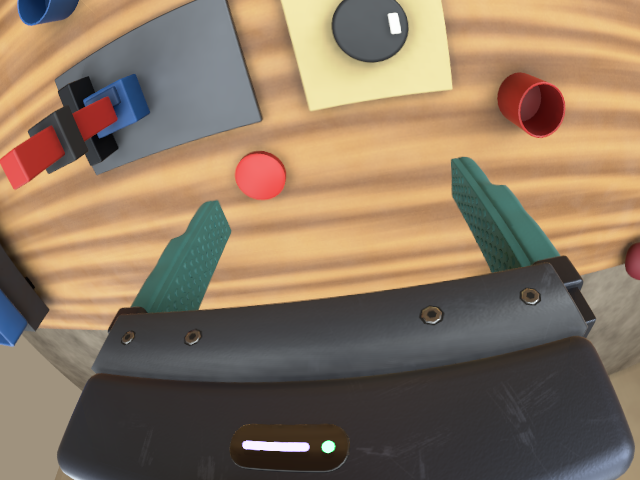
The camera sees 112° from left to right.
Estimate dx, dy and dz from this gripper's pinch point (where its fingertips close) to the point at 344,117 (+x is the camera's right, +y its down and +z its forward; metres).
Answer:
(0.016, -0.092, 0.136)

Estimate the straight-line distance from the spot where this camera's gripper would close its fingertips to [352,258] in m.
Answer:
0.243

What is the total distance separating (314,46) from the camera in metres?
0.238

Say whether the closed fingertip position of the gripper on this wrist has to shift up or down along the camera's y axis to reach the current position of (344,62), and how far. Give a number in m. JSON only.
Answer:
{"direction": "up", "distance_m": 0.127}

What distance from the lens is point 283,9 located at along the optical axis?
0.719 ft

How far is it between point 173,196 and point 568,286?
0.368 meters

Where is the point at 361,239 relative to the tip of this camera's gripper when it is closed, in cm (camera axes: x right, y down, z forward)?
(4.1, 2.0, 21.9)

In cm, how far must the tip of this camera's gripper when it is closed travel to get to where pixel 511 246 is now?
8.6

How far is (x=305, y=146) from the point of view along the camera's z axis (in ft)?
1.005

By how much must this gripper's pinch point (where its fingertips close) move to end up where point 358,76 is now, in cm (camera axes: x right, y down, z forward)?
(2.6, -11.7, 10.1)

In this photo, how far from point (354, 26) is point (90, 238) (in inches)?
17.01

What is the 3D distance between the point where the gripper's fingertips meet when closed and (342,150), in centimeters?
17.0

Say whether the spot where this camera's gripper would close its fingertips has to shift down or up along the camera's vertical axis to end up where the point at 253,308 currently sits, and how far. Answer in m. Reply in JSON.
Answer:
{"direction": "down", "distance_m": 0.036}

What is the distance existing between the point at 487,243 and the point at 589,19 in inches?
12.36

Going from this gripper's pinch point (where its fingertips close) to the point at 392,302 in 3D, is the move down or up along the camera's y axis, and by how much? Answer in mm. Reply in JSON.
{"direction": "down", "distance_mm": 33}

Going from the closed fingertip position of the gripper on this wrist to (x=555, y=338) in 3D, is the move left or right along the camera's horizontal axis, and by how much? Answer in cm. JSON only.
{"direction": "right", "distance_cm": 3.6}

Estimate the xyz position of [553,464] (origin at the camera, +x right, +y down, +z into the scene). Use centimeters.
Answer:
(3.2, 3.1, 2.9)

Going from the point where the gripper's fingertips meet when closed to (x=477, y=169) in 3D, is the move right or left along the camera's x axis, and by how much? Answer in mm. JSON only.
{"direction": "right", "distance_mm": 58}

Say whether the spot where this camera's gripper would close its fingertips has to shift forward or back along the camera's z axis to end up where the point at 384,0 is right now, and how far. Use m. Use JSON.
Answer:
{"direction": "forward", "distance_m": 0.046}

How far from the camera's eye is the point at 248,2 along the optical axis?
22.4 cm
